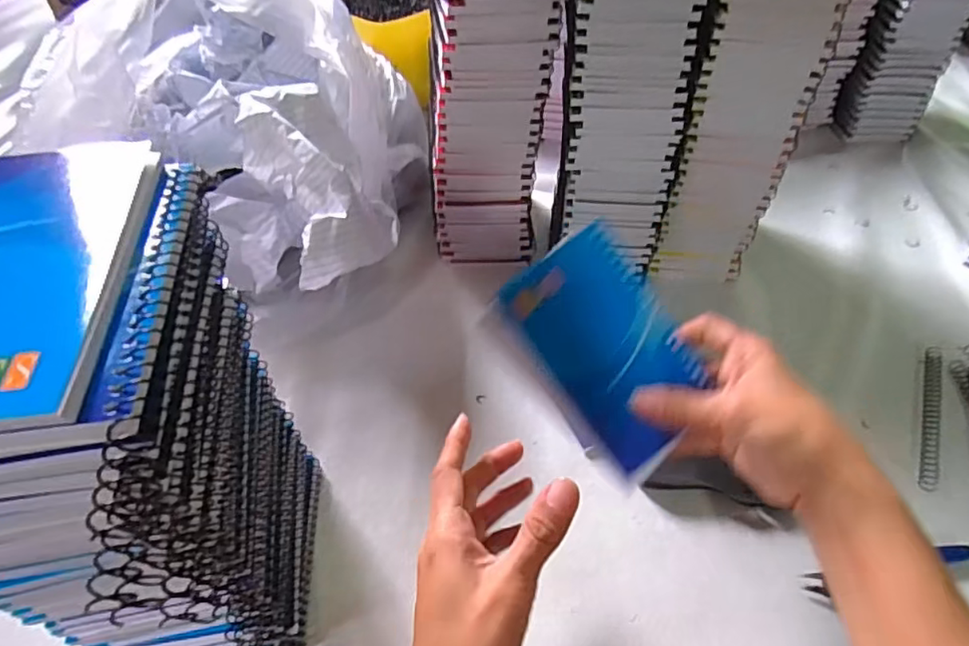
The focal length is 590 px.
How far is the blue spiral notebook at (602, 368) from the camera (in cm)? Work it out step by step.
Edge pixels: (526, 267), (666, 456)
True size ~ 13.5 cm
Apparent size = sqrt((666 - 526)**2 + (456 - 267)**2) = 235 px
Distance from the camera = focal length * true size / apparent size = 590 * 13.5 / 235 = 33.9 cm
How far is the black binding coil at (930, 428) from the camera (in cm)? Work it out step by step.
Edge pixels: (932, 348), (928, 491)
True size ~ 11.8 cm
Apparent size = sqrt((932 - 928)**2 + (491 - 348)**2) = 143 px
Distance from the camera = focal length * true size / apparent size = 590 * 11.8 / 143 = 48.7 cm
